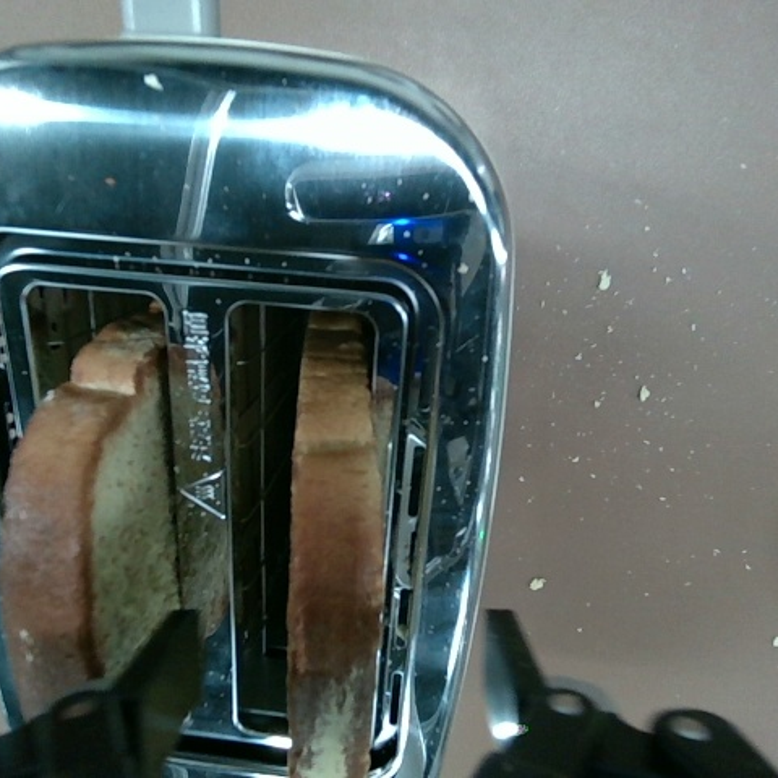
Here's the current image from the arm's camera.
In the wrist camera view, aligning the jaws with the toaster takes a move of 2.2 centimeters to the left and 11.0 centimeters up.
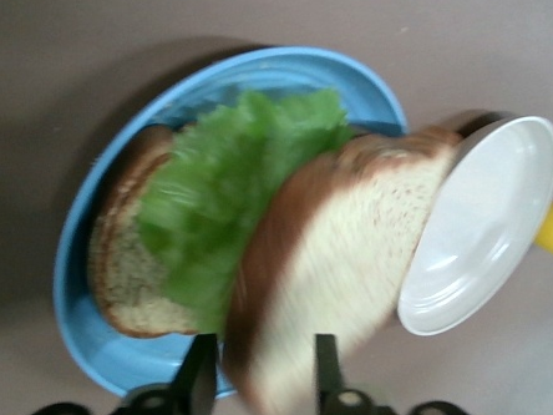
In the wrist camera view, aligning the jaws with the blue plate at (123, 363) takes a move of 7.7 centimeters to the left and 3.8 centimeters down.
